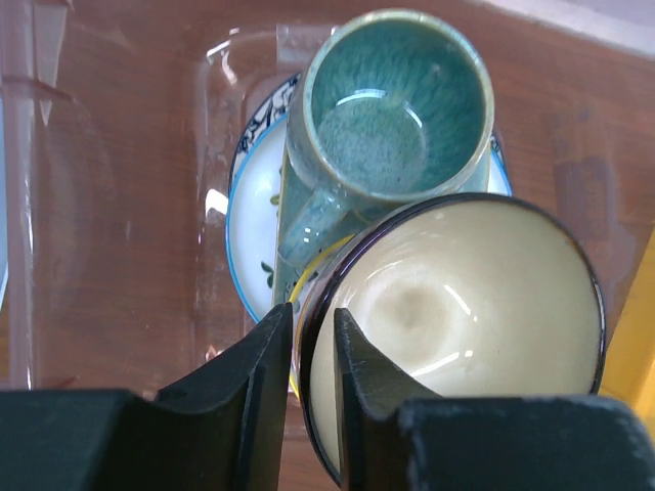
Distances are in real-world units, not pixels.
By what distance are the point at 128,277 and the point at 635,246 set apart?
436 mm

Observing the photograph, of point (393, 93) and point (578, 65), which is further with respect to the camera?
point (578, 65)

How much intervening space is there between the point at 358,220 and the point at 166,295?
0.664 feet

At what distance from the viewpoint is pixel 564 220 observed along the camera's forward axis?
0.34 m

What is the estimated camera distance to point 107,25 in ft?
1.01

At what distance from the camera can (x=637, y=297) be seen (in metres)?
0.34

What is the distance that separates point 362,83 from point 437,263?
13.0cm

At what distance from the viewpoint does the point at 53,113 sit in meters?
0.31

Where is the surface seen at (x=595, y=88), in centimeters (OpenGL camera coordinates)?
(22.4, 13.8, -33.9)

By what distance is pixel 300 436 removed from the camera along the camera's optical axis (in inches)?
13.39

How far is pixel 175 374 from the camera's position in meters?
0.33

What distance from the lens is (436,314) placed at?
0.597 ft

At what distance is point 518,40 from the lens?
1.089ft

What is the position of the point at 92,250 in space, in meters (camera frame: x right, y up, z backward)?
(-0.195, -0.001, -0.319)

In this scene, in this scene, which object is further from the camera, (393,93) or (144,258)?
(144,258)

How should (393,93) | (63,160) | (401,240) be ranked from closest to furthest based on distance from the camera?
(401,240)
(393,93)
(63,160)

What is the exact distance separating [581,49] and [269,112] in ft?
0.89

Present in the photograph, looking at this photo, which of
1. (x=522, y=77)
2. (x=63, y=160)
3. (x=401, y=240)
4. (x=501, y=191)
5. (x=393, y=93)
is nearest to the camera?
(x=401, y=240)

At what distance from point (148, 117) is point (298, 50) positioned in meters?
0.13

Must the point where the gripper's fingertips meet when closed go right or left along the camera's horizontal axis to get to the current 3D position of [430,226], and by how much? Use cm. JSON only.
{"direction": "right", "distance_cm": 4.7}

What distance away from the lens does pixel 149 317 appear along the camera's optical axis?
32.5 centimetres

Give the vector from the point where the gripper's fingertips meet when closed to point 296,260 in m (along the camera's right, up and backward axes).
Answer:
(-0.012, 0.018, -0.061)

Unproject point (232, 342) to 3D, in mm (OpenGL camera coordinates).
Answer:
(-84, -77, -331)

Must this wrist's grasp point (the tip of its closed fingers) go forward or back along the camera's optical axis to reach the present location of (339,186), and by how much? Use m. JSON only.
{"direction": "forward", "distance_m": 0.037}

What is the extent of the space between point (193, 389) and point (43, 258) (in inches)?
12.60

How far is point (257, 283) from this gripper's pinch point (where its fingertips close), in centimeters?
13.7

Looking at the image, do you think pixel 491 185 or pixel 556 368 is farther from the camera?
pixel 491 185
